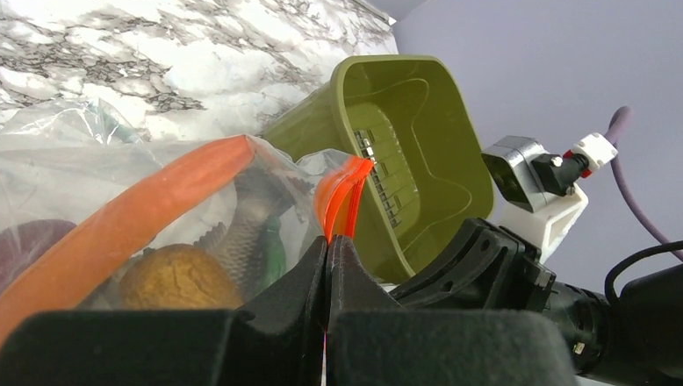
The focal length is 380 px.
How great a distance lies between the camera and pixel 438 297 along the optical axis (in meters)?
0.222

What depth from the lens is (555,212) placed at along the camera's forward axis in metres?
0.214

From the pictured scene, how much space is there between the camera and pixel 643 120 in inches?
26.09

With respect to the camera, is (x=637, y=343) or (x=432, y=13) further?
(x=432, y=13)

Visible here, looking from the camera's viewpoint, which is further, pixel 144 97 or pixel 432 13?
pixel 432 13

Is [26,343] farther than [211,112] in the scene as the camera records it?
No

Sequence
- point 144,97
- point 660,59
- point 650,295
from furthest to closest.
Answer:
1. point 660,59
2. point 144,97
3. point 650,295

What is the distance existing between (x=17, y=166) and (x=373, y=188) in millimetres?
292

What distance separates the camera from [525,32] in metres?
0.791

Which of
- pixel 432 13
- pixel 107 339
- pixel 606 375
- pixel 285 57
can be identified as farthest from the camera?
pixel 432 13

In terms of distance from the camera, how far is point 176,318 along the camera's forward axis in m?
0.035

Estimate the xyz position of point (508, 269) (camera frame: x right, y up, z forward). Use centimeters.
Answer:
(9.6, -4.4, 21.4)

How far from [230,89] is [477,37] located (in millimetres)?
620

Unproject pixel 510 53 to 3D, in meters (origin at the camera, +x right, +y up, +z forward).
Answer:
(0.364, 0.301, 0.808)

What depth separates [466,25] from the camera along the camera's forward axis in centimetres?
87.2

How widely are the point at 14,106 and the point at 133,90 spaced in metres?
0.101

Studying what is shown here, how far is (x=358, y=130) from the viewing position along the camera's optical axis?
0.653 meters

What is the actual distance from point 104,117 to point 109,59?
0.230ft

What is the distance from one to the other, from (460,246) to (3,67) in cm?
38.5

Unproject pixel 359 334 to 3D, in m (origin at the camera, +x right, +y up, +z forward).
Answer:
(0.002, -0.012, 0.033)

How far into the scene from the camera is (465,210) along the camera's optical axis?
0.658 metres

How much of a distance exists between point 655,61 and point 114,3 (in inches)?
32.70

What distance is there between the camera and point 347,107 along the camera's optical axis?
0.638 meters
